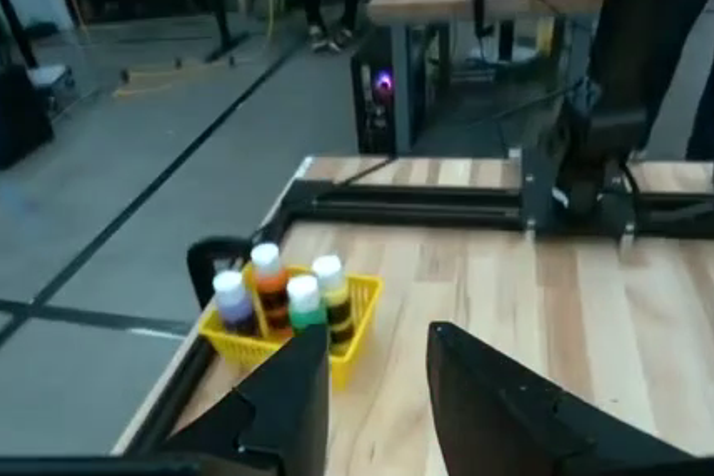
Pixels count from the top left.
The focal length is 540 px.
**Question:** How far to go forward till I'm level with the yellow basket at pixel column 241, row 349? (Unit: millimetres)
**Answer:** 348

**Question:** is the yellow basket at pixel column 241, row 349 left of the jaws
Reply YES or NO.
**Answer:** YES.

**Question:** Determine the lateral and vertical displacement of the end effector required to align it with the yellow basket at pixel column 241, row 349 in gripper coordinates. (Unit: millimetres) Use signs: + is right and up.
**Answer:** (-100, -200)

